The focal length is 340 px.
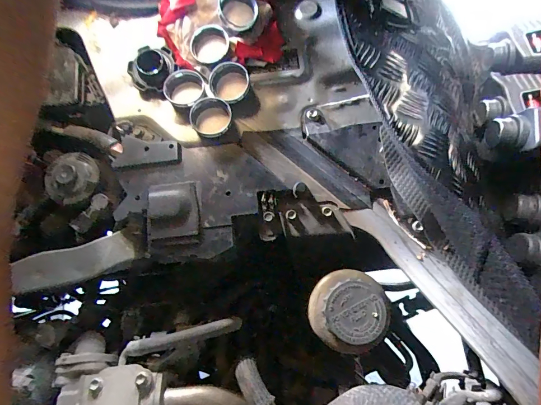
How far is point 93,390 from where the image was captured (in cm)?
34.1

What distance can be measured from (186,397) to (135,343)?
80 millimetres

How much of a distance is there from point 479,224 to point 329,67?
26.5 centimetres

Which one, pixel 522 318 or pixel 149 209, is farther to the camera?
pixel 149 209

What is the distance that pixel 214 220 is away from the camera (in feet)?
1.26

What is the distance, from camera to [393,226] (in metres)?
0.38

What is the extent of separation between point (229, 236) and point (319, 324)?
0.14 metres

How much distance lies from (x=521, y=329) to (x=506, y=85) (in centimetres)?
42.5

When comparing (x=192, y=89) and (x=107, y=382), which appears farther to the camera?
(x=192, y=89)

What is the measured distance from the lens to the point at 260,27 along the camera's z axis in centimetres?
45.0

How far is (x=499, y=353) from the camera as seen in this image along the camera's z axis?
0.31 metres

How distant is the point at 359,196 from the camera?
0.39 metres

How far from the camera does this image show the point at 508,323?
0.32m

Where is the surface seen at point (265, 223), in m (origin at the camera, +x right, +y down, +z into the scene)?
(-0.005, 0.024, 0.381)

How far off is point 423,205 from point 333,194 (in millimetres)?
97

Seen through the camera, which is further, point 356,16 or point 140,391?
point 356,16

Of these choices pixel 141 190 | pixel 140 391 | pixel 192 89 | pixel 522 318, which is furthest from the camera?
pixel 192 89

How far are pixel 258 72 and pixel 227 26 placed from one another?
0.07 meters

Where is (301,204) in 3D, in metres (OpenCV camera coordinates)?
(0.036, 0.002, 0.392)

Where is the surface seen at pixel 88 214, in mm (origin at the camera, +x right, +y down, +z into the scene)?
(-219, 15, 405)

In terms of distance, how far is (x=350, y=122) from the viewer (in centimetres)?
43.9

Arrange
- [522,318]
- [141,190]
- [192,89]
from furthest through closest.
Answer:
[192,89], [141,190], [522,318]

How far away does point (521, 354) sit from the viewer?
307mm
